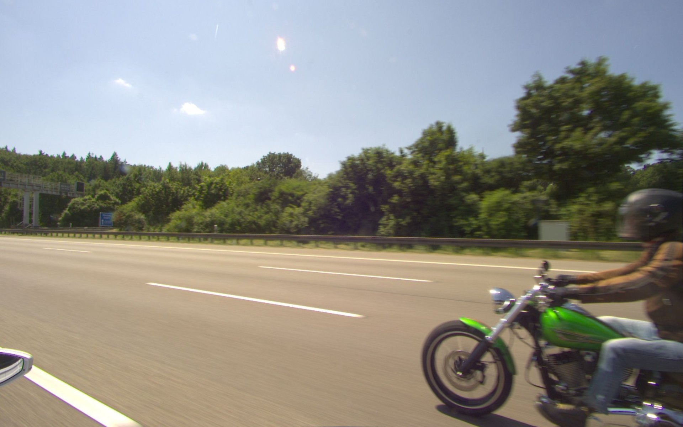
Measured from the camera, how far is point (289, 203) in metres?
30.0

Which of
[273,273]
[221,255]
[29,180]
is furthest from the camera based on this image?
[29,180]

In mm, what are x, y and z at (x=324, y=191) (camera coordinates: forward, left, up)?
(28492, 1424, 2270)

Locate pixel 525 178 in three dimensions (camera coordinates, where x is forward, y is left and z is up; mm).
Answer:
(22455, -11816, 2572)

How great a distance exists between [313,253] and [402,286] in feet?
30.7

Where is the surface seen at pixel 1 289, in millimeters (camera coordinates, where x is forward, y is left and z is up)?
(7920, 7723, -1510)

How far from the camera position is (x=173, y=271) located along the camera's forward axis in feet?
35.0

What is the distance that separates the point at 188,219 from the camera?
115ft

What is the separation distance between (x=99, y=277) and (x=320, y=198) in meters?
19.0

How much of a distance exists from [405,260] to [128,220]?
4023 centimetres

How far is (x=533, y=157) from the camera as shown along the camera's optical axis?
23808 millimetres

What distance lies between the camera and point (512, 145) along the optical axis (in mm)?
23719

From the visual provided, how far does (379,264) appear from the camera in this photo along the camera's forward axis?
12034 millimetres

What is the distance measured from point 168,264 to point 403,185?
52.6ft

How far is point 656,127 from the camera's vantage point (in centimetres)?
1933

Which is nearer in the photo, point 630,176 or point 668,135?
point 668,135

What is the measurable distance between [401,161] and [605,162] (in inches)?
484

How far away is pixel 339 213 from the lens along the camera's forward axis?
2770 centimetres

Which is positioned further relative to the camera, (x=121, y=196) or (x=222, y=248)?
(x=121, y=196)

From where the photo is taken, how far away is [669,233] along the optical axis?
16697 mm

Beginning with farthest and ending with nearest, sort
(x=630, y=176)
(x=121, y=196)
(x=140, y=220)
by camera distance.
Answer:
(x=121, y=196) → (x=140, y=220) → (x=630, y=176)

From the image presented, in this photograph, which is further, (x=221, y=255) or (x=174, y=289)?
(x=221, y=255)

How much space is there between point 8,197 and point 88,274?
8888 centimetres
